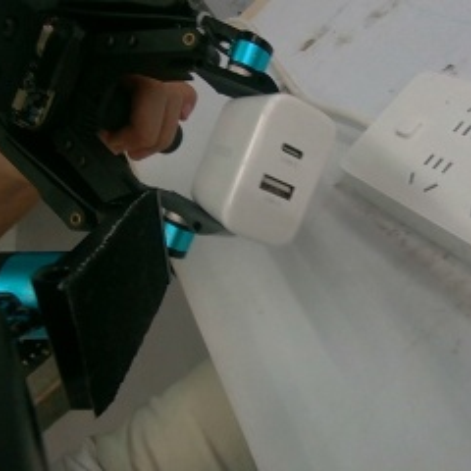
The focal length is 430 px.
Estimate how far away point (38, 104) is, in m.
0.175
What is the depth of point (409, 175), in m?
0.241
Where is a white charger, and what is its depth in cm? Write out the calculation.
Location: (273, 134)
Opposite edges: (234, 233), (290, 97)
Size in pixels = √((290 - 234)² + (233 - 97)²) = 147 px
Actual size ≈ 4.9 cm
Depth = focal length × actual size / size in pixels = 430 × 4.9 / 147 = 14.3 cm
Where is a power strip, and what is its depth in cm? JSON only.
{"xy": [466, 140], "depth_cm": 23.2}
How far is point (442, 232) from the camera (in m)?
0.218
